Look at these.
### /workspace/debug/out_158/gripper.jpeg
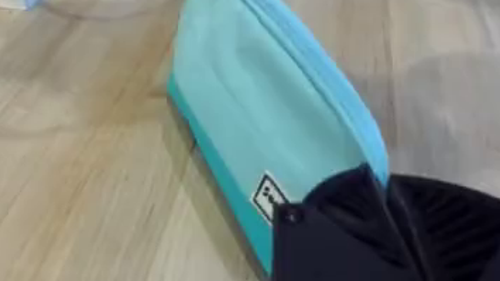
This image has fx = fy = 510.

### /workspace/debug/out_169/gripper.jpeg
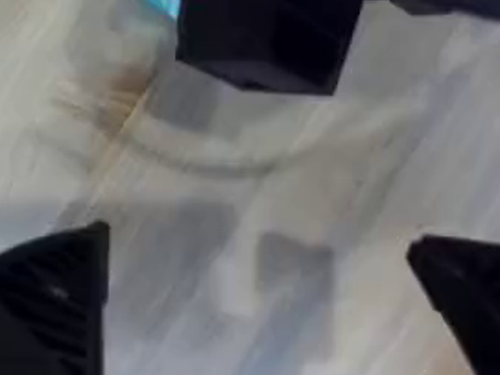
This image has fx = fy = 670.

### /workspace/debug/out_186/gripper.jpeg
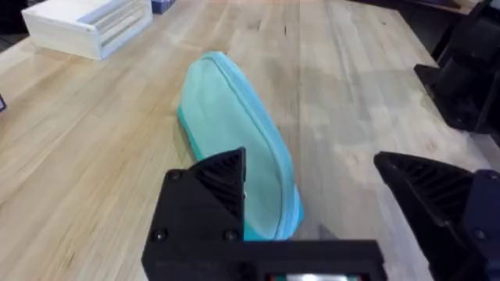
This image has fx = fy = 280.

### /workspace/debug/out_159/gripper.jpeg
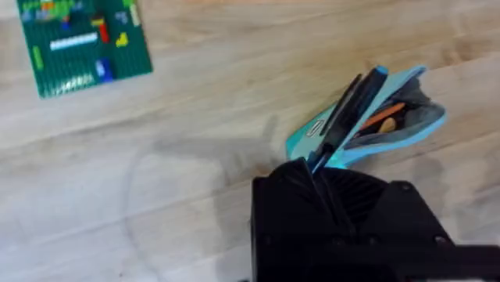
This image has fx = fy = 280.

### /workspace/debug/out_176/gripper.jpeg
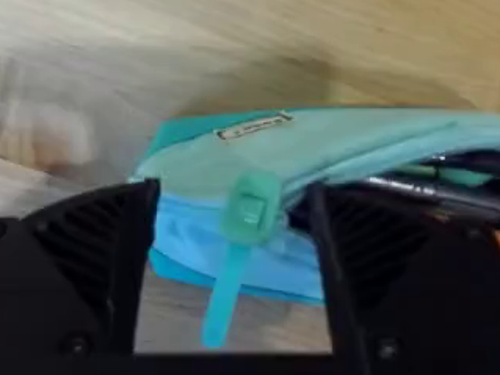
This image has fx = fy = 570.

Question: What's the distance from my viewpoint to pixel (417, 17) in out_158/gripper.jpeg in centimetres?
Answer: 51.7 centimeters.

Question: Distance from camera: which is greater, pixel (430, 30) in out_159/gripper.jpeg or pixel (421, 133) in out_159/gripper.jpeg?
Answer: Pixel (430, 30) in out_159/gripper.jpeg.

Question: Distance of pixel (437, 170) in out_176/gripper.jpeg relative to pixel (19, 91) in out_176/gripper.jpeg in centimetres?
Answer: 20.4 centimeters.

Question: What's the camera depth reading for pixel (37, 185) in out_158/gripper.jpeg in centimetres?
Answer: 31.8 centimeters.

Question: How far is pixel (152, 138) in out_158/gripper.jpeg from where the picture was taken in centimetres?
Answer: 35.5 centimeters.

